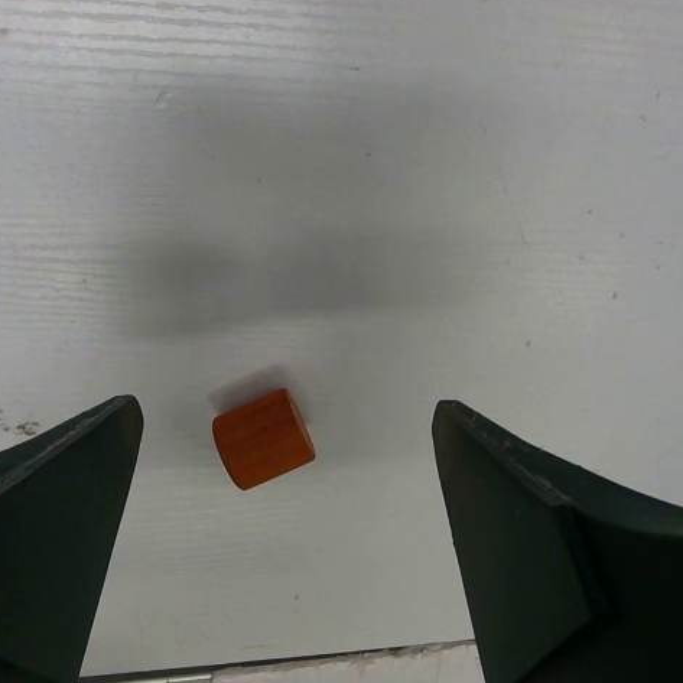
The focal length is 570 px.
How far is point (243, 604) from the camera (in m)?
0.257
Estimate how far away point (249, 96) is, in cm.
17.3
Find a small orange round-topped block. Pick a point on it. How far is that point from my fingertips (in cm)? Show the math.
Where the fingertips would meet: at (286, 410), depth ≈ 14.9 cm
Small orange round-topped block: at (263, 444), depth ≈ 19.4 cm
Forward = object depth − fingertip depth = 19.4 − 14.9 = 4.5 cm
Right of the fingertips ≈ -1.0 cm
Down from the fingertips ≈ 1.7 cm
Total distance = √(forward² + right² + down²) = √(4.5² + (-1.0)² + 1.7²) = 4.9 cm
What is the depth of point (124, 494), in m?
0.140
